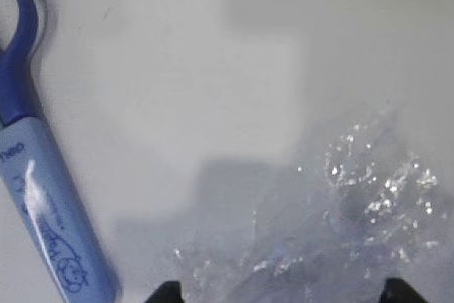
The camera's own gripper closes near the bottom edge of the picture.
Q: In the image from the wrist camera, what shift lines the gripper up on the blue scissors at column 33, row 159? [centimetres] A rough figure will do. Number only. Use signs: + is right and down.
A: [-8, -1]
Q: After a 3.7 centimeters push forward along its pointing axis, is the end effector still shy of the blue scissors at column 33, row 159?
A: Yes
